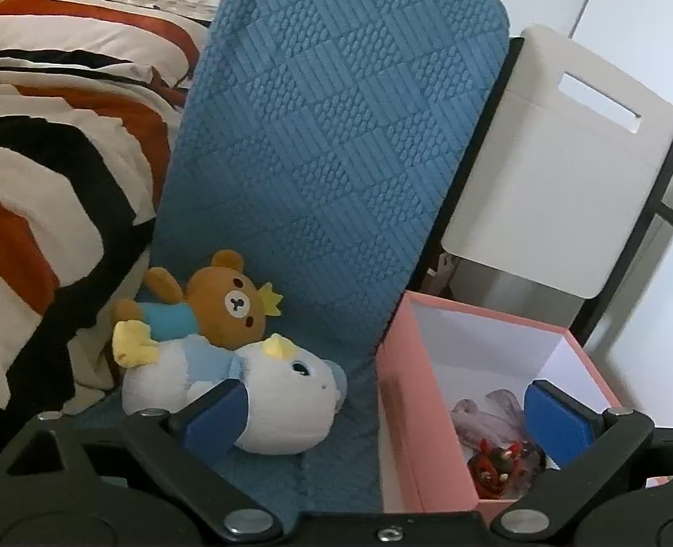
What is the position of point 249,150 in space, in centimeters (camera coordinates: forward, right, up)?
(59.1, -11.2, 15.5)

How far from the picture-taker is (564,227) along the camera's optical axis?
639mm

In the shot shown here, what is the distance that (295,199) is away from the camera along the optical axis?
2.009ft

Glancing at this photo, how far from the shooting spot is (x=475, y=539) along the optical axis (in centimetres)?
5.8

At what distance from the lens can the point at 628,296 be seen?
2.526ft

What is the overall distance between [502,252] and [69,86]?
0.773 m

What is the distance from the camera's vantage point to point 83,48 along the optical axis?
79.7 centimetres

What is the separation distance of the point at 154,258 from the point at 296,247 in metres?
0.204

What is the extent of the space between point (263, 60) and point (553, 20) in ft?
3.566

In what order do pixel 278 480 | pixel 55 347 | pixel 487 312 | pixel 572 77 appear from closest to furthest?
pixel 55 347, pixel 278 480, pixel 572 77, pixel 487 312

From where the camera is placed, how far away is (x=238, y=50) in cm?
54.2

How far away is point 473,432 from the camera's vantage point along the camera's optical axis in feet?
1.906

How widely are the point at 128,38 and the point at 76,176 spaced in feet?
1.633

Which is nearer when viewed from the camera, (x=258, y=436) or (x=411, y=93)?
(x=258, y=436)

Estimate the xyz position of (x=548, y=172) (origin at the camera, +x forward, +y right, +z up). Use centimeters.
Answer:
(60.4, 28.8, 14.0)

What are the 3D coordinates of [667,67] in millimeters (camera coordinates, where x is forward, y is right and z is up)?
(766, 679, 444)

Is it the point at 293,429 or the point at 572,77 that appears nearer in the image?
the point at 293,429

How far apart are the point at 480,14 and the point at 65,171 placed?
53.6 cm

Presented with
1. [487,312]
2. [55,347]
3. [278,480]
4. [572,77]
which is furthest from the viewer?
[487,312]

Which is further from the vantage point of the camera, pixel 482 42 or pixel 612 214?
pixel 612 214

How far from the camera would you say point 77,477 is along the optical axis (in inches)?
2.72

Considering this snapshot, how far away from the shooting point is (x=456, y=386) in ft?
2.290

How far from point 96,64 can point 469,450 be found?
3.029ft
